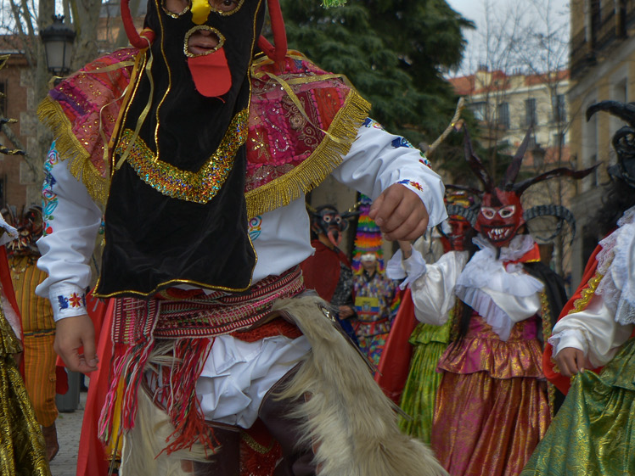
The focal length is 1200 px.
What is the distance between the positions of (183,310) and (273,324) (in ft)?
0.77

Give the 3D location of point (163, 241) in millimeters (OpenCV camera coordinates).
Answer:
(-384, 9, 2958)

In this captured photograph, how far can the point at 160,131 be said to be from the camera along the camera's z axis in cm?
304

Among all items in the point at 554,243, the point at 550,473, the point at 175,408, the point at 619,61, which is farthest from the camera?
the point at 619,61

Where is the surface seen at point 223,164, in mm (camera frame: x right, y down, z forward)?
(-237, -184, 3008)

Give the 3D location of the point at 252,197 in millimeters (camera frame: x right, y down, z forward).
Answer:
(-166, -102, 3038)

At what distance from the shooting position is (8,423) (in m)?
3.73

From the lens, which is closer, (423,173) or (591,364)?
(423,173)

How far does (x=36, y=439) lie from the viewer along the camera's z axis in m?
3.79

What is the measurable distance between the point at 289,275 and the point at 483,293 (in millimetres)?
3669

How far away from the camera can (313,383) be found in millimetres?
2942

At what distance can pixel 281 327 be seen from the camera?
308cm

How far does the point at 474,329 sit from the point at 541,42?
22.7 m

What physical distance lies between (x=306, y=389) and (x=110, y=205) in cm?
69

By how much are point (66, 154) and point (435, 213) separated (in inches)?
38.6

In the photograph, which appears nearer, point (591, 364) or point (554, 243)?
point (591, 364)

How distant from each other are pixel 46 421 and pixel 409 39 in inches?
1048

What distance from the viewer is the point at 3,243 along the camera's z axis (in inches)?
175

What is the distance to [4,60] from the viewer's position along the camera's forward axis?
15.3 ft

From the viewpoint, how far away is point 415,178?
3024mm

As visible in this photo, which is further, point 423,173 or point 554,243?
point 554,243

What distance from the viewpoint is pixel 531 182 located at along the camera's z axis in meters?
7.07

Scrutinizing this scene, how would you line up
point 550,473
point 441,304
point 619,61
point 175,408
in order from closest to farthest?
point 175,408 < point 550,473 < point 441,304 < point 619,61
